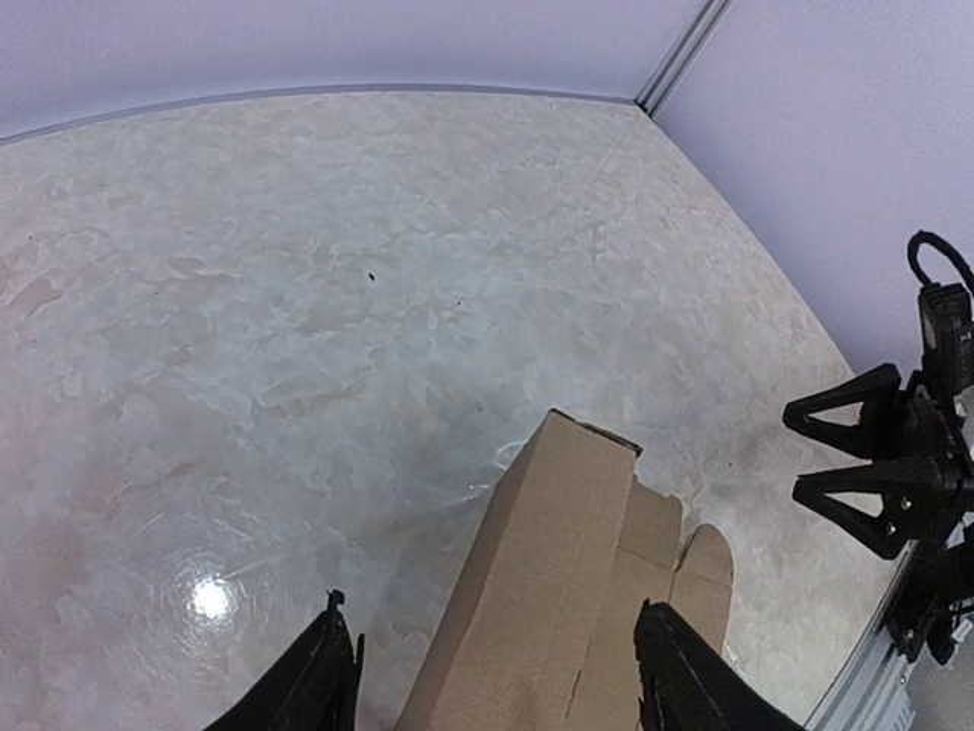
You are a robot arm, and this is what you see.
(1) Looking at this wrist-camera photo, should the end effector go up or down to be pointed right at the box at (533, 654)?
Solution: down
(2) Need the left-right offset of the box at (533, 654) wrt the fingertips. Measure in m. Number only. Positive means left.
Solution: -0.016
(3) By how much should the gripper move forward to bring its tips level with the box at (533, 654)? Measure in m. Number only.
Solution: 0.055
